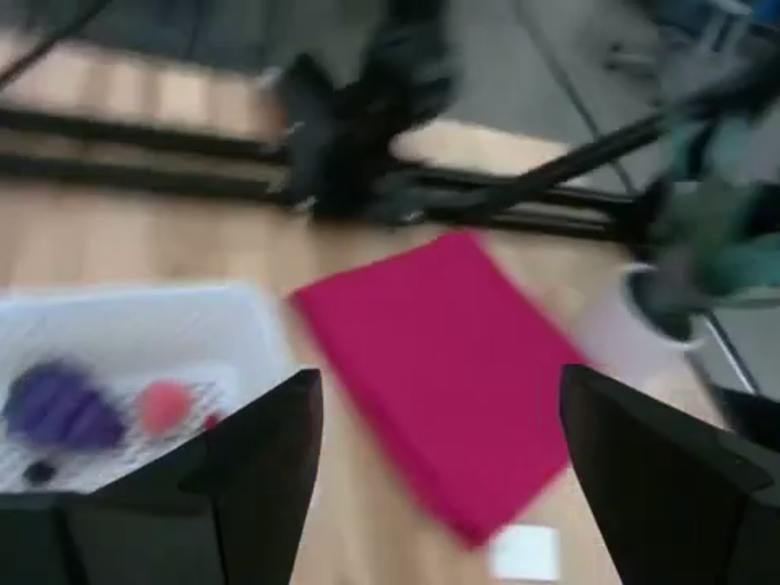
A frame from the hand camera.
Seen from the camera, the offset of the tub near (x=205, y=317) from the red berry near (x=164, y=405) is 2.3 cm to the right, 5.3 cm up and 0.7 cm forward.
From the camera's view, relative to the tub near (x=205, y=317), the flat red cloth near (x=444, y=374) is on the right.
